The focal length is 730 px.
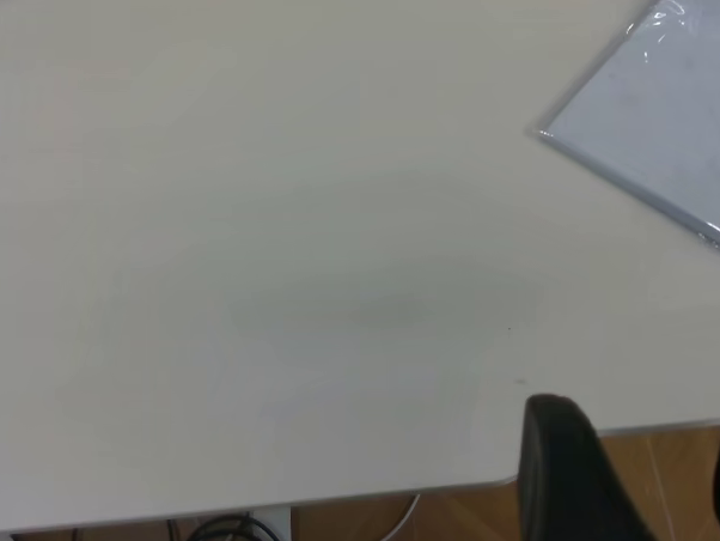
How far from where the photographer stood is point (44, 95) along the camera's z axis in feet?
1.87

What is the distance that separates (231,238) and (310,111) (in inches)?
4.59

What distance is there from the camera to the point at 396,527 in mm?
1201

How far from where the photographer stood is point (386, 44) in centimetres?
57.0

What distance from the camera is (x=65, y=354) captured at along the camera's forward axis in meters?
0.48

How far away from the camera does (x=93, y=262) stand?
0.51m

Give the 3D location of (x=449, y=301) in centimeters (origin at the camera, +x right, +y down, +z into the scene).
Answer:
(5.9, 2.0, 48.1)

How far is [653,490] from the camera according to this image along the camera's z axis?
1184 mm

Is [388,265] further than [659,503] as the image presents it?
No

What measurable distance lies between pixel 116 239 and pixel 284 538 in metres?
0.79

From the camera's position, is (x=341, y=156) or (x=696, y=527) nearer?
(x=341, y=156)

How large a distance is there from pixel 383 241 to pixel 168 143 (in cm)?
17.9

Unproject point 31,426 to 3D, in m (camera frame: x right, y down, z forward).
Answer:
(-0.205, 0.098, 0.463)

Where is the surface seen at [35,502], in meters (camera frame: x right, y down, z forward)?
(-0.194, 0.139, 0.444)

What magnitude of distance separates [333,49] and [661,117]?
0.25 m

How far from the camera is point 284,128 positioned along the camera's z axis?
0.54m

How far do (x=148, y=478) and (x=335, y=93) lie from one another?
30.1cm

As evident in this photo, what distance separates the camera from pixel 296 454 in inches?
17.55

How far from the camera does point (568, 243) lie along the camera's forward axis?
19.40 inches

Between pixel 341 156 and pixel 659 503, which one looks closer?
pixel 341 156

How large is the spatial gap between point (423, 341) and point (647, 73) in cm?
26.5
